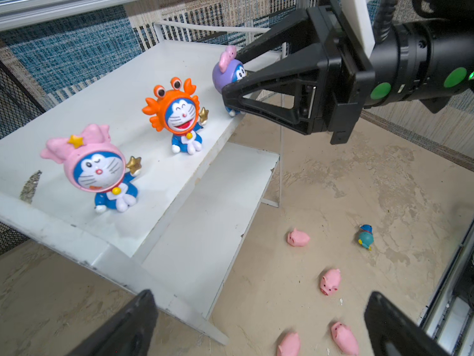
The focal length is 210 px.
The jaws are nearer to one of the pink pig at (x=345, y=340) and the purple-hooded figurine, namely the purple-hooded figurine.
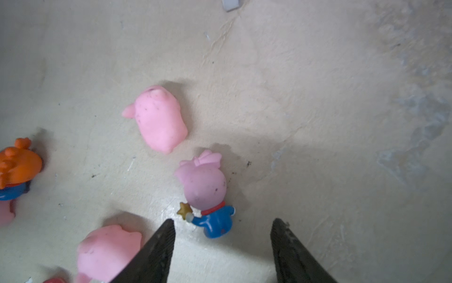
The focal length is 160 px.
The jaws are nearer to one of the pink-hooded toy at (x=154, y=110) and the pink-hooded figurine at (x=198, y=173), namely the pink-hooded figurine.
